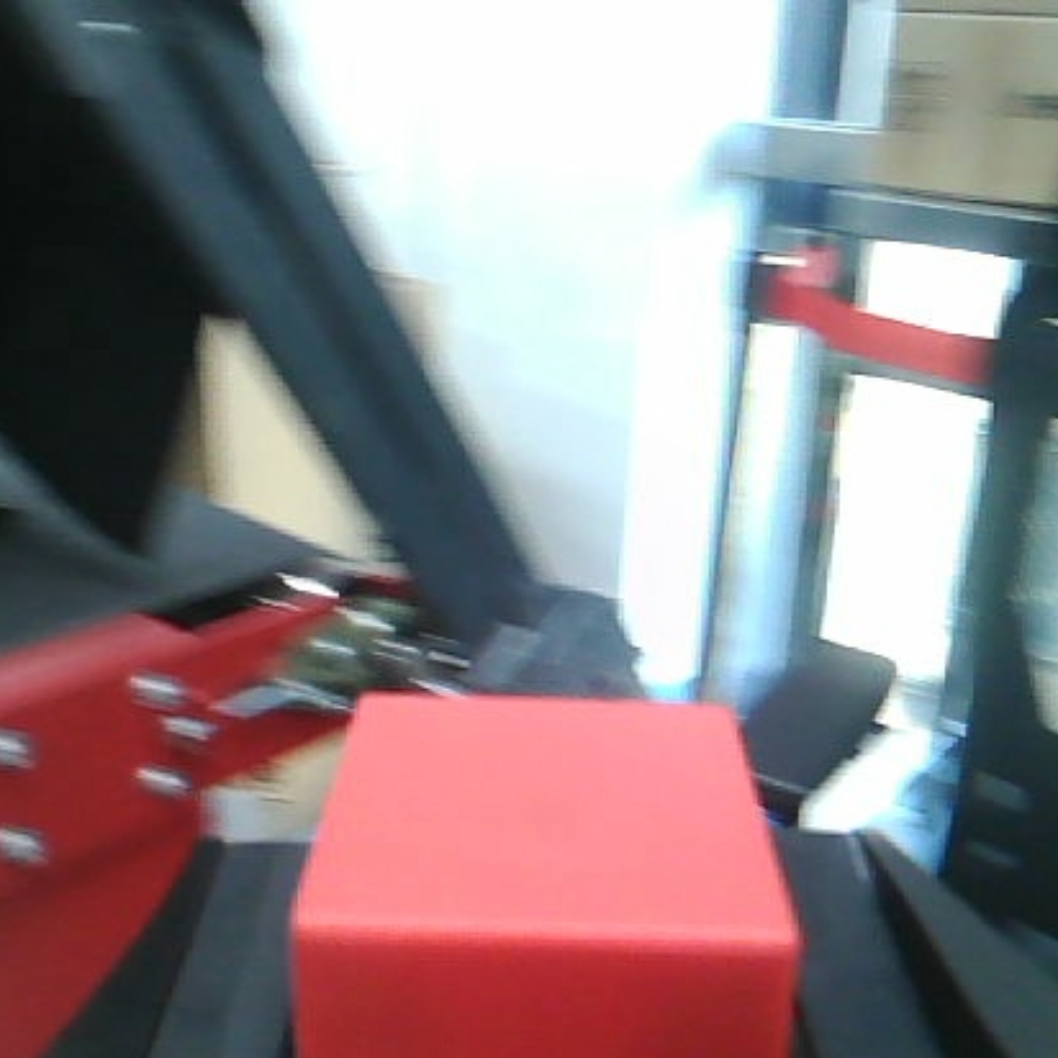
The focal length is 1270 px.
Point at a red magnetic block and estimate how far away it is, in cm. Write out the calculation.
Position in the image: (548, 943)
Edges: (296, 964), (797, 964)
Size in pixels = 797 − 296 = 501 px
Physical size ≈ 3.1 cm
Distance = focal length × physical size ÷ size in pixels = 1270 × 3.1 ÷ 501 = 7.9 cm
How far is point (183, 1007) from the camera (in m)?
0.083
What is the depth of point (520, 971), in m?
0.079
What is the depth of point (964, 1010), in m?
0.078
